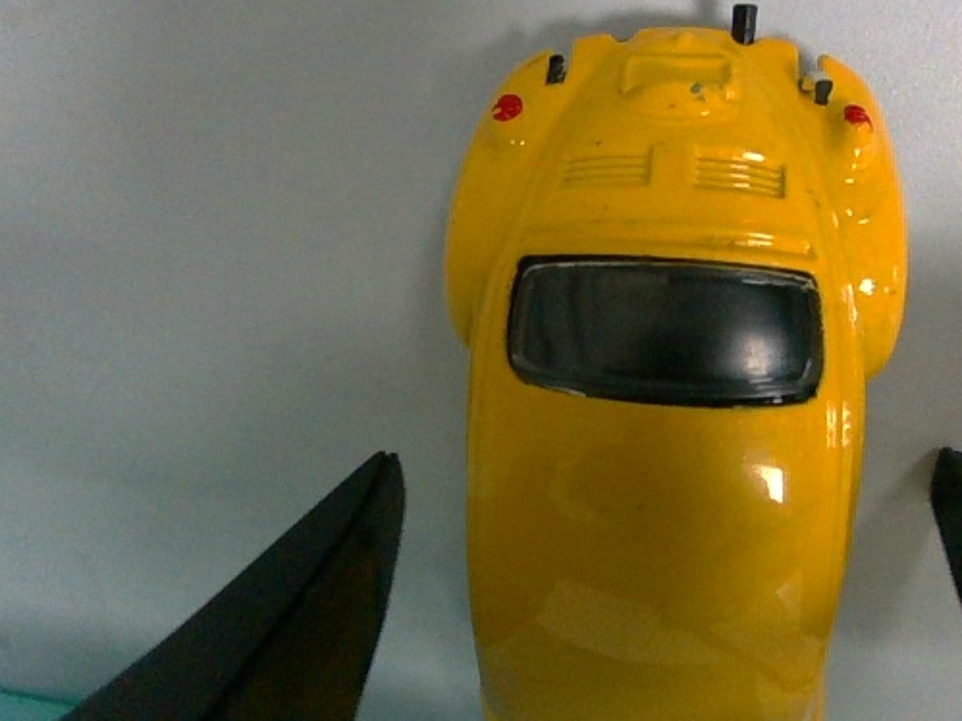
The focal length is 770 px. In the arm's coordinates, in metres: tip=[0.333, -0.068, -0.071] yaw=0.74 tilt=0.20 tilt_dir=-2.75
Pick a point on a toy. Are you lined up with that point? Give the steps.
Toy: at (668, 209)
Going straight down, the gripper lands at: (652, 458)
Gap right in the image ~ 0.001 m
Gap up in the image ~ 0.040 m
Image right, in the arm's axes = (cos(yaw), sin(yaw)) = (cos(0.74), sin(0.74)) = (0.738, 0.674)
Image up, in the arm's axes = (-sin(yaw), cos(yaw)) = (-0.674, 0.738)
Move = gap right * image right + gap up * image up = 0.001 * (0.738, 0.674) + 0.040 * (-0.674, 0.738) = (-0.026, 0.030) m
Goal = tip + move = (0.333, -0.068) + (-0.026, 0.030) = (0.307, -0.038) m
Distance to move = sqrt((-0.026)**2 + 0.030**2) = 0.040 m
Lined up (within 0.02 m)? 0.040 >= 0.02, so no
